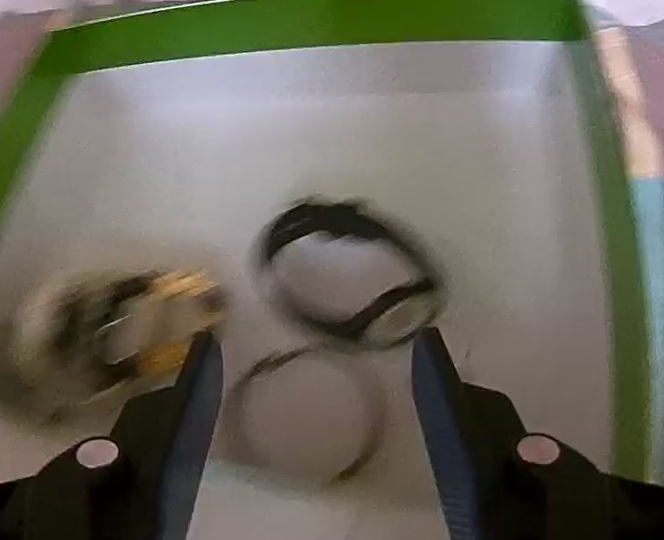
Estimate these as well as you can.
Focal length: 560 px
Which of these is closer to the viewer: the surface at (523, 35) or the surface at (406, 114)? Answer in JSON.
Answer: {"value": "surface at (523, 35)"}
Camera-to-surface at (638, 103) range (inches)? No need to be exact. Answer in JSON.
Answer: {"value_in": 10}
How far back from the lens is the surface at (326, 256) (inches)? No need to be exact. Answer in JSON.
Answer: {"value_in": 10}
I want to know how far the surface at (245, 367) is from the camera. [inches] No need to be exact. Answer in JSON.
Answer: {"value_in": 9}
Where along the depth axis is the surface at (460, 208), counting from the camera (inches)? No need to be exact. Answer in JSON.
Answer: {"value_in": 10}
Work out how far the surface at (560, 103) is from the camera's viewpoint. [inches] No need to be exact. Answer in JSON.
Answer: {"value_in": 10}
